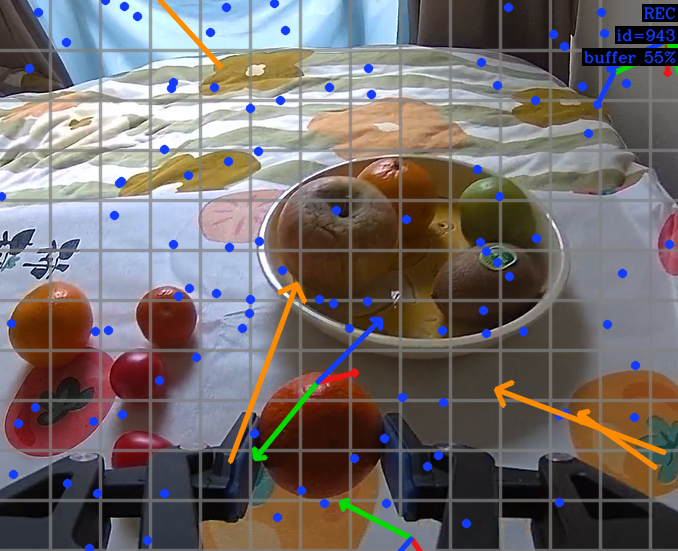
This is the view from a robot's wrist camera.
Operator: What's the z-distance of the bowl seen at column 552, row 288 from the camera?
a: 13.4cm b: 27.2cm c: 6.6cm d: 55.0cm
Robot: b
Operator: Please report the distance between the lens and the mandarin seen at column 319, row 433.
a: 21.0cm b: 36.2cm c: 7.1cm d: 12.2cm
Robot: d
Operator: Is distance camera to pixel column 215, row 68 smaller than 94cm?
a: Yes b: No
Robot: b
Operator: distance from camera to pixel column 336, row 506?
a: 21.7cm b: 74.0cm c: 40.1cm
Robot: a
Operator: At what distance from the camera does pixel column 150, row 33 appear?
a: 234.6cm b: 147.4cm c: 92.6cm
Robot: b
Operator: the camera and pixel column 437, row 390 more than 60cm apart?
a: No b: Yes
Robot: a
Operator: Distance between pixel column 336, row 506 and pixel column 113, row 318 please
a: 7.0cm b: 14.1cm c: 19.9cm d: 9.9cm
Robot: c
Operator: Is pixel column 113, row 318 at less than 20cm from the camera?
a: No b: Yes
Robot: a
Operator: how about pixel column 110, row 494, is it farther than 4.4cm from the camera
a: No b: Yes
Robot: b
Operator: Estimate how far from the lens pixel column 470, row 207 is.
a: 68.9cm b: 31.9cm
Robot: b
